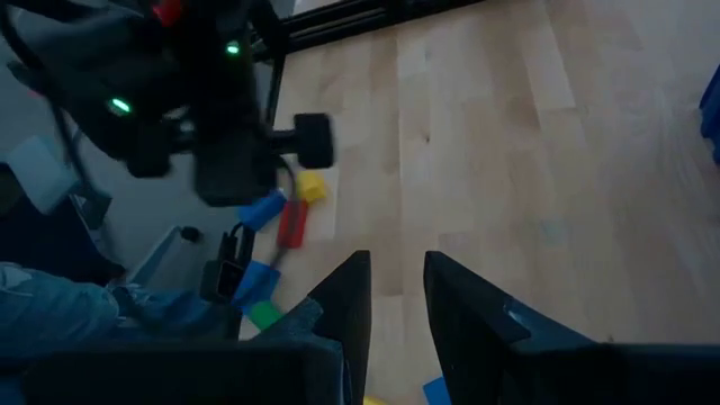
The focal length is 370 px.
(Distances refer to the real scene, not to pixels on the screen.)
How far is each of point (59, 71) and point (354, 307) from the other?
23.3cm

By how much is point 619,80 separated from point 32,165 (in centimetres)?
116.9

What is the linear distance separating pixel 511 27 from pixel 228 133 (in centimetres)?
43.1

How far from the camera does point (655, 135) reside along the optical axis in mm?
384

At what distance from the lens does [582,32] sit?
0.470m

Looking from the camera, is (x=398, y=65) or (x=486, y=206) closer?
(x=486, y=206)

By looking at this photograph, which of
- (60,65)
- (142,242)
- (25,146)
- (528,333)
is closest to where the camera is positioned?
(528,333)

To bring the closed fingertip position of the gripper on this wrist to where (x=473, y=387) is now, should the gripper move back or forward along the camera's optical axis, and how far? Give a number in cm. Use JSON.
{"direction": "back", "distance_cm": 3.7}

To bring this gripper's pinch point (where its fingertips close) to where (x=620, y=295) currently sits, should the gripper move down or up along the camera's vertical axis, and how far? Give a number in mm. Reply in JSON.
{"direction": "down", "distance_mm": 66}

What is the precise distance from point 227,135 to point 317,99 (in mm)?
299

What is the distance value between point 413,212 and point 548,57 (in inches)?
10.70

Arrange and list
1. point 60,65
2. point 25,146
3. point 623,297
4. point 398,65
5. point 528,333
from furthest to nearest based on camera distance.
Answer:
point 25,146 → point 398,65 → point 623,297 → point 60,65 → point 528,333

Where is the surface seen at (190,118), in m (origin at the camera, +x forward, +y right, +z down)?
(0.289, -0.138, -0.068)

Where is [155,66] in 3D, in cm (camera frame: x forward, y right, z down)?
(23.3, -13.4, -8.8)

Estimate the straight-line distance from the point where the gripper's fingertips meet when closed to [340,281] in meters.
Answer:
0.031

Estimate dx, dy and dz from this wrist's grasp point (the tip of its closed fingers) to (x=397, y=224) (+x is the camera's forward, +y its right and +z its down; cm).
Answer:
(32.5, 3.1, 0.6)

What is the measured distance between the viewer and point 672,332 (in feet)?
1.012

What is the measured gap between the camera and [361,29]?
0.603 metres

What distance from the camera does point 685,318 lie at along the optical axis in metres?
0.310

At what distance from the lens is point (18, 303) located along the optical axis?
2.182 feet

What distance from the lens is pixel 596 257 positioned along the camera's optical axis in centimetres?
35.1

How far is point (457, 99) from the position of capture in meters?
0.486

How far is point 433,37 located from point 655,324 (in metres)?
0.453

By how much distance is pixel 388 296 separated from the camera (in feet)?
1.308

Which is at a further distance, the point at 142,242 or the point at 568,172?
the point at 142,242

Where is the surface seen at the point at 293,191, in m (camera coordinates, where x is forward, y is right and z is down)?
(0.491, -0.094, -0.016)

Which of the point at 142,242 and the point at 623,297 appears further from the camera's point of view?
the point at 142,242
